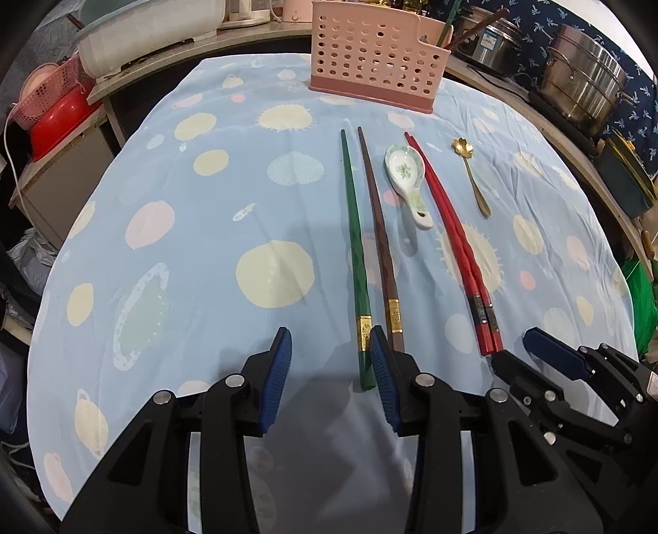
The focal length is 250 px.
more remote of the spot at 361,302 and the spot at 309,417: the spot at 361,302
the spot at 459,168 depth estimate: 230 millimetres
measured depth of the spot at 121,307: 122 millimetres
viewer distance to the spot at 295,191: 188 millimetres
